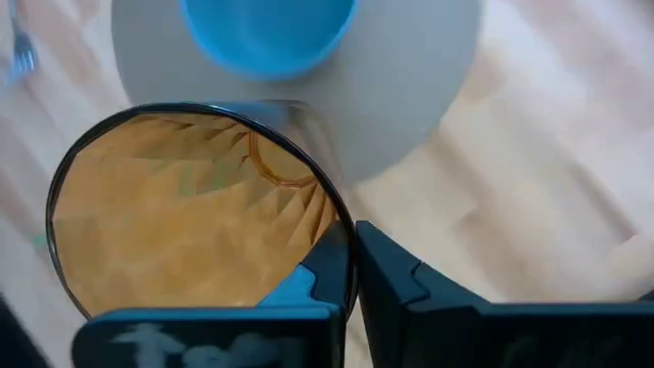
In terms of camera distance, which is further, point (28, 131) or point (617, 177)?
point (28, 131)

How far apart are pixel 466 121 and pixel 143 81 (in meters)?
0.335

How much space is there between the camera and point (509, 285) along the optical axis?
0.309 meters

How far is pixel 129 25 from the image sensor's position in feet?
1.166

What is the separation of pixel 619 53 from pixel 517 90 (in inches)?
3.49

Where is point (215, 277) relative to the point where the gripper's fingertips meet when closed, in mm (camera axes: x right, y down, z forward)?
(-56, 21, 27)

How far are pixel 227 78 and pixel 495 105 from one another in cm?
26.3

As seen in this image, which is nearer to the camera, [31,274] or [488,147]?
[488,147]

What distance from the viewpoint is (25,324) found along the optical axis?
1.262 feet

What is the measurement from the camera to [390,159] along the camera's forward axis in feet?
1.046

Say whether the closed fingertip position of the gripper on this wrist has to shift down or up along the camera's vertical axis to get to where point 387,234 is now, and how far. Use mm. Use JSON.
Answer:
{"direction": "down", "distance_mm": 33}

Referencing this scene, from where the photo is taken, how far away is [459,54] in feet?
1.008

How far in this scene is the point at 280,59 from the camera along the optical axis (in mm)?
326

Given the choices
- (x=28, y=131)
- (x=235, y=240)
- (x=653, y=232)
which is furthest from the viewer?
(x=28, y=131)

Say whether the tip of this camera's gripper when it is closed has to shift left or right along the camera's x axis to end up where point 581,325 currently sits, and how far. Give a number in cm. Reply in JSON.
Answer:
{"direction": "right", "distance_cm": 1.6}

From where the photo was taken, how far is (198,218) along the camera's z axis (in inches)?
5.64

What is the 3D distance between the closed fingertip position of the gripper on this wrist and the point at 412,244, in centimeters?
22.8

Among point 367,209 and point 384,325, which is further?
point 367,209

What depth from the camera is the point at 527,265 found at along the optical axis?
0.306m

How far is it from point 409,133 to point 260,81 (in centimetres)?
15.7

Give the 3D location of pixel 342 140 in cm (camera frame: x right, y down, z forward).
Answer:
(1.7, -4.0, 32.6)

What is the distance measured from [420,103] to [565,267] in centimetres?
20.1

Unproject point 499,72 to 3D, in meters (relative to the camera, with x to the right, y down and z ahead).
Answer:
(0.160, -0.101, 0.304)

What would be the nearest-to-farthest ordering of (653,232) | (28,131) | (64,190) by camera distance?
1. (64,190)
2. (653,232)
3. (28,131)

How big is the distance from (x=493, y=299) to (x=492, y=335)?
0.323 metres

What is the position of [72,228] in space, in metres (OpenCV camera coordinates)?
(-0.088, 0.016, 0.115)

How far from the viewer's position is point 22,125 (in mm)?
378
